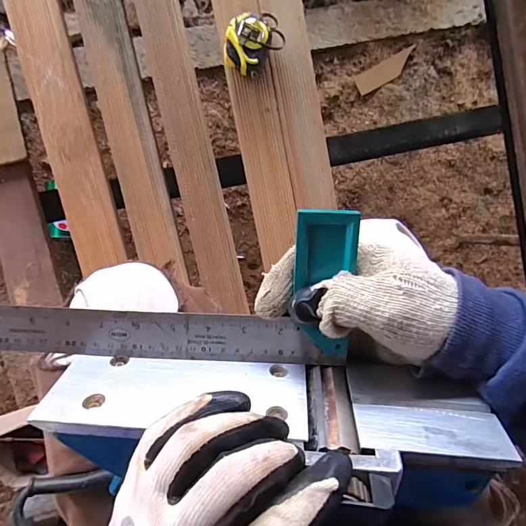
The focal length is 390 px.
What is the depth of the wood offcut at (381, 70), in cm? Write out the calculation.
Edge pixels: (354, 81), (415, 45)
Physical size ≈ 30.8 cm
Size in the image = sqrt((415 - 354)^2 + (81 - 45)^2) = 71 px
Depth = focal length * physical size / size in the image = 390 * 30.8 / 71 = 169.2 cm
